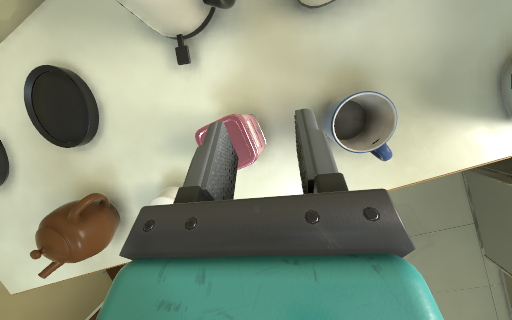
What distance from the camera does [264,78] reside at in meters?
0.340

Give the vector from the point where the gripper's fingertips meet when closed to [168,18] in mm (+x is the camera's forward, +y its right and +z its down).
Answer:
(153, -139, -201)

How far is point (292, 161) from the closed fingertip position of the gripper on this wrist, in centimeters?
24.8

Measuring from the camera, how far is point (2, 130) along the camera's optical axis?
0.495m

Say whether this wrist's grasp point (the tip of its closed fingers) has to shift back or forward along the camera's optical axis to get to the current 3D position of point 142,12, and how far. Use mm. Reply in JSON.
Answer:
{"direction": "forward", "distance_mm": 137}

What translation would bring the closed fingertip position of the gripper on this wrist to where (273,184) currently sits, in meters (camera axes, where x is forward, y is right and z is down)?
(0.258, 0.032, 0.067)

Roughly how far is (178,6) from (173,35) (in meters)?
0.069

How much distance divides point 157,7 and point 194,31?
0.254 feet

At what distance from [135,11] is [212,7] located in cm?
12.0

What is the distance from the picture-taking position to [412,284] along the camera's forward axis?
44 mm

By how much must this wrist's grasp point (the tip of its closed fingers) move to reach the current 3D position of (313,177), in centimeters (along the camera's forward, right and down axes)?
(-5.2, 2.0, 2.3)

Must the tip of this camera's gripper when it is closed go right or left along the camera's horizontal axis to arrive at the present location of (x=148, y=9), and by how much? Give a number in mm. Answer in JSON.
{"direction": "left", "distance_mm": 156}

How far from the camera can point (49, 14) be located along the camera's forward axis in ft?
1.275

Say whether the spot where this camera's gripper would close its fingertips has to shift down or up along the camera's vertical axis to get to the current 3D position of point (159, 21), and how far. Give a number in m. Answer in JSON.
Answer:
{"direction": "up", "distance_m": 0.200}

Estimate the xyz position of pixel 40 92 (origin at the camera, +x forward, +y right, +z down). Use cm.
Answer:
(42.2, -49.3, -15.4)

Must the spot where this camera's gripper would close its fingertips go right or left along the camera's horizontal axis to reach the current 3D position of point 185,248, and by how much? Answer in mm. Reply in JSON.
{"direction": "left", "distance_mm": 29}

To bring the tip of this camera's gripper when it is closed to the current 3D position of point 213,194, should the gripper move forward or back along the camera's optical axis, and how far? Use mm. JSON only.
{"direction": "back", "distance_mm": 37}

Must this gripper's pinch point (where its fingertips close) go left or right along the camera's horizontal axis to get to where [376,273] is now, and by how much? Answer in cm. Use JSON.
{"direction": "right", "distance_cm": 2.6}

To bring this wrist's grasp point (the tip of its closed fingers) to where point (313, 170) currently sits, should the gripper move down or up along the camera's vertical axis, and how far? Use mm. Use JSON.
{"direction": "down", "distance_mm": 21}

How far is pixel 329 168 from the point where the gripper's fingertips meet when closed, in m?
0.061
